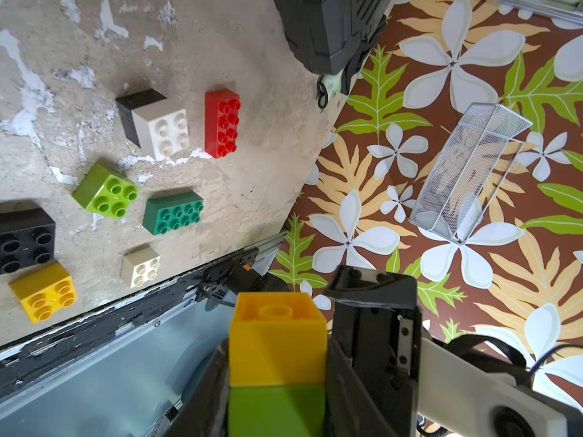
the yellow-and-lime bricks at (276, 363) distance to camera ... 3.2 inches.
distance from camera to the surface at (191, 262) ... 15.3 inches.
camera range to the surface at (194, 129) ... 10.0 inches.
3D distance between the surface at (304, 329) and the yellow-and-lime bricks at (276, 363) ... 0.5 inches.
